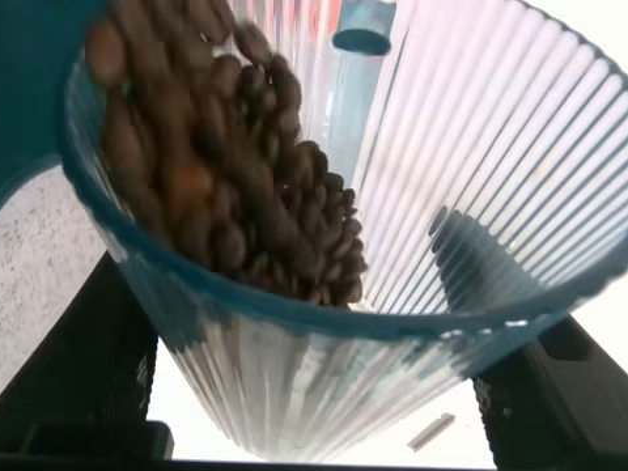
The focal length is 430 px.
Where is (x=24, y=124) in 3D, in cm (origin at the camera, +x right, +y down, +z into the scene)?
(-8.2, -3.1, 11.2)

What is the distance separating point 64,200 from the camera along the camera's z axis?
26.3 cm

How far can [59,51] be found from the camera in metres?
0.13

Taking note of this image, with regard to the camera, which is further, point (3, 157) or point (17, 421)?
point (3, 157)

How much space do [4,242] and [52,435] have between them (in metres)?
0.22

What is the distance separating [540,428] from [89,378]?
8.0 cm

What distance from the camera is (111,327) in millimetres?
78

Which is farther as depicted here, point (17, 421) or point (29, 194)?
point (29, 194)

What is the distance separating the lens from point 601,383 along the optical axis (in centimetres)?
7.9

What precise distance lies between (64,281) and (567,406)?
0.34 metres

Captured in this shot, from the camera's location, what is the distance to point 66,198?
0.859 ft

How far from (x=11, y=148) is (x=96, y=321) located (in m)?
0.06

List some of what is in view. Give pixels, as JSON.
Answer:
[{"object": "cup", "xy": [483, 196]}]

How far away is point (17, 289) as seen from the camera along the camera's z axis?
0.26 metres

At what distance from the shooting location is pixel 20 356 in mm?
308

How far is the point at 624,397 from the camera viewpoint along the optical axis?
7.7 cm

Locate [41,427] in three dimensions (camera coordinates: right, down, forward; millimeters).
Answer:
(-41, 29, 58)
